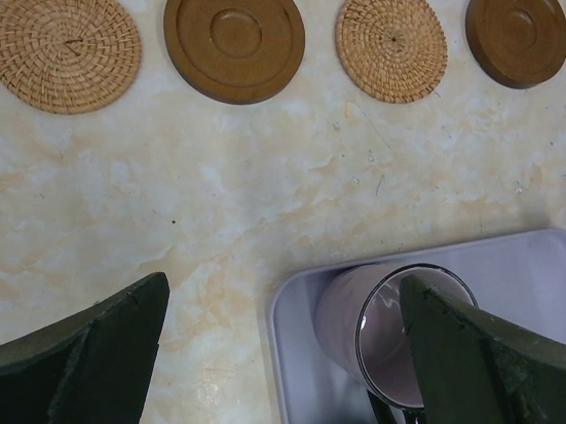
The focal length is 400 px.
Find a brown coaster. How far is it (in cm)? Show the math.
Position in the image: (233, 38)
Endpoints: (166, 45), (304, 45)
Span in the image = 304 - 166 = 138 px
Physical span ≈ 10.6 cm
Distance from the camera = focal length * physical span / span in the image = 400 * 10.6 / 138 = 30.7 cm
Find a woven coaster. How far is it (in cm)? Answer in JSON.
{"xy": [63, 43], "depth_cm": 27.9}
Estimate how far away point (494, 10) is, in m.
0.37
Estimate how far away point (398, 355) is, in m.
0.31
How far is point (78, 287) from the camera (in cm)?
27.8
